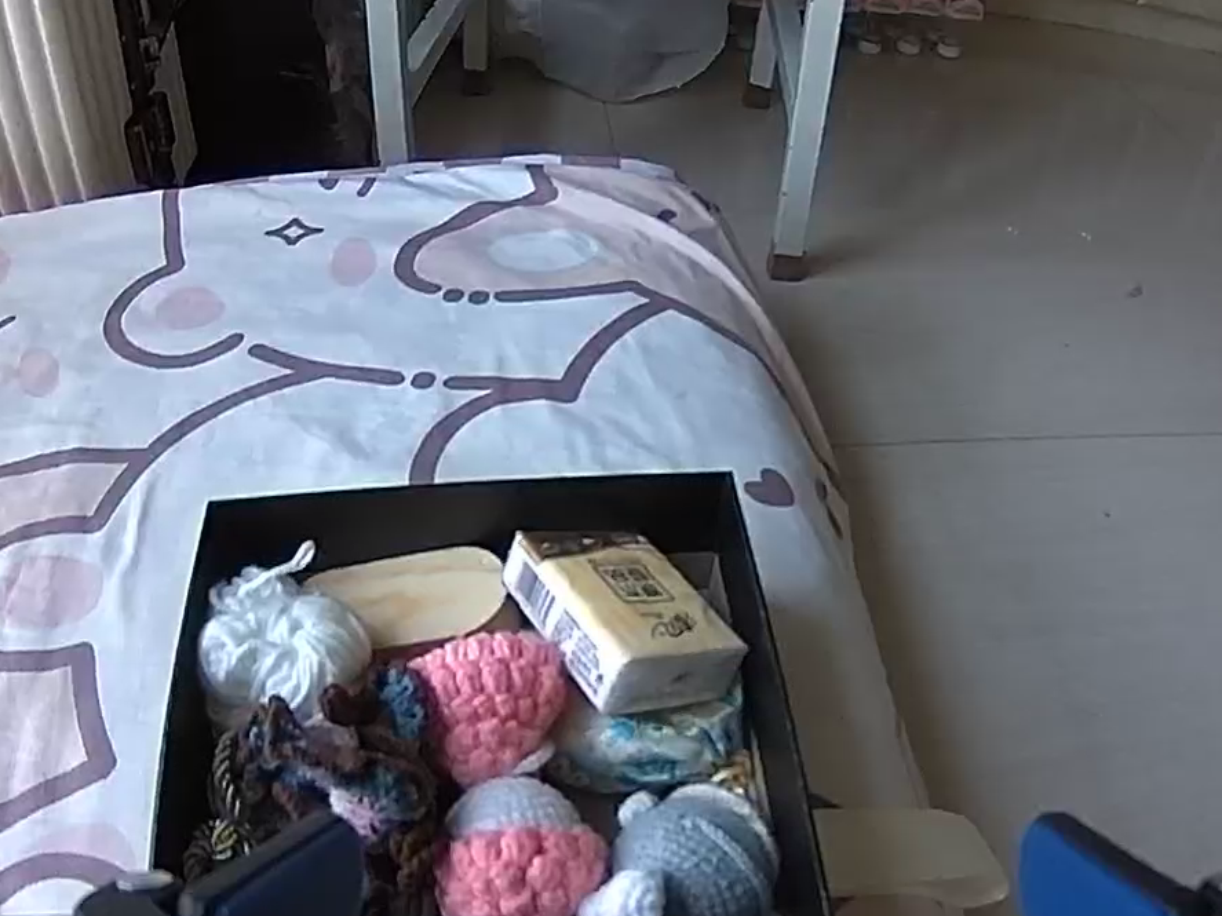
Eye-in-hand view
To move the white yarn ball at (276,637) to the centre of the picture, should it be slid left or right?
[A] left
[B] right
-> B
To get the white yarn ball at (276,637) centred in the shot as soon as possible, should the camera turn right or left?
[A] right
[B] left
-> B
